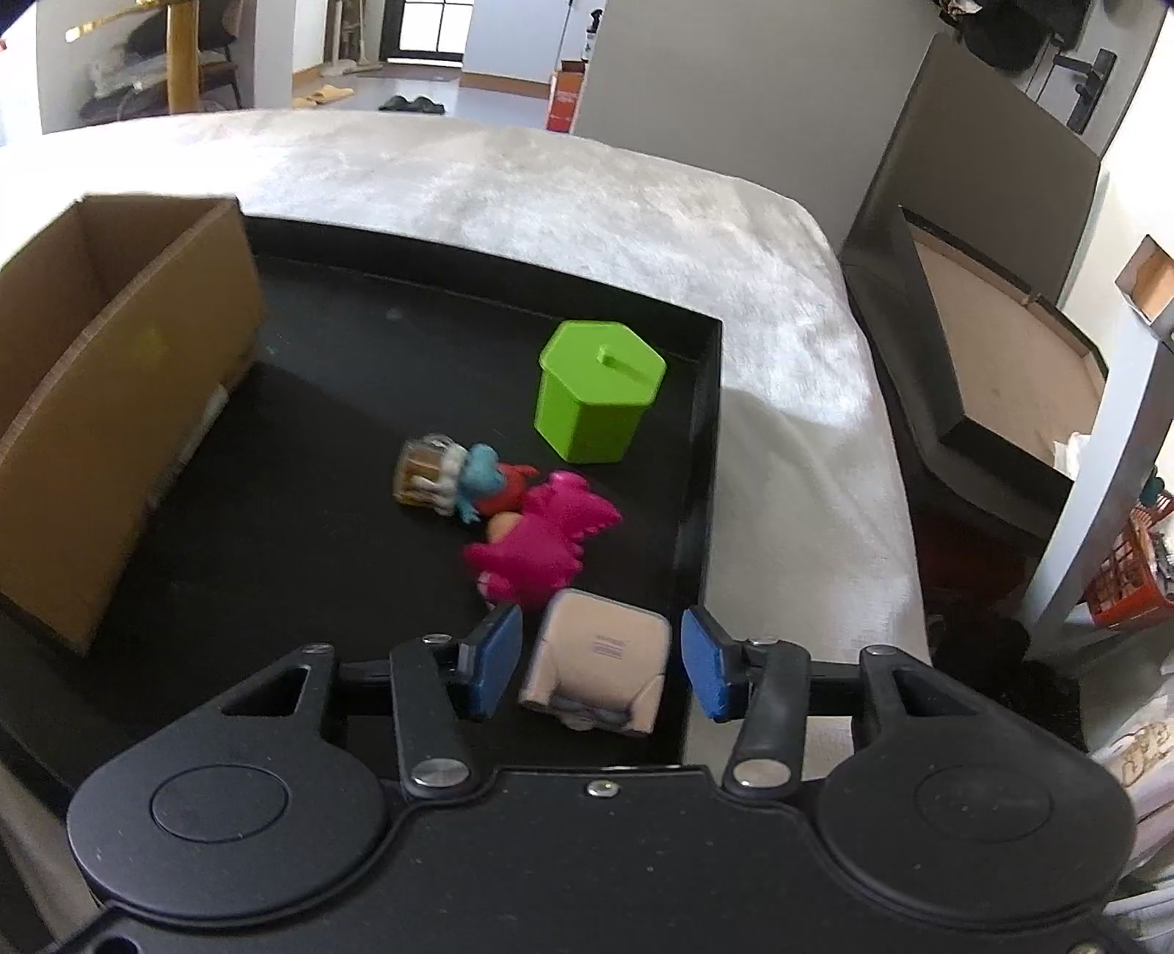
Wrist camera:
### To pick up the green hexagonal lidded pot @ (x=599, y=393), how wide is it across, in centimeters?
Around 5.1 centimeters.

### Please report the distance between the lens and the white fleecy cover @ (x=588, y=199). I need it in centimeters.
Around 47.9 centimeters.

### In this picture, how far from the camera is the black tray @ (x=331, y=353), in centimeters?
Around 27.3 centimeters.

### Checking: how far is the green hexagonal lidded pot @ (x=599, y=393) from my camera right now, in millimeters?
Around 231 millimeters.

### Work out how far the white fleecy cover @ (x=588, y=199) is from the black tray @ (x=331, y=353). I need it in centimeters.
Around 31.9 centimeters.

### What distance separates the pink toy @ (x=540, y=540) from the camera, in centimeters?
Around 20.3 centimeters.

